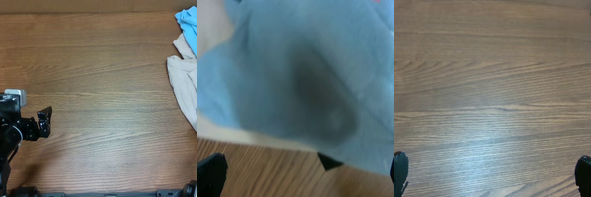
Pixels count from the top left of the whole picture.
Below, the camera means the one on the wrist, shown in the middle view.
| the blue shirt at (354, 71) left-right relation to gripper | Right |
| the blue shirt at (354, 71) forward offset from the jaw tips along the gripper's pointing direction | 80 millimetres |
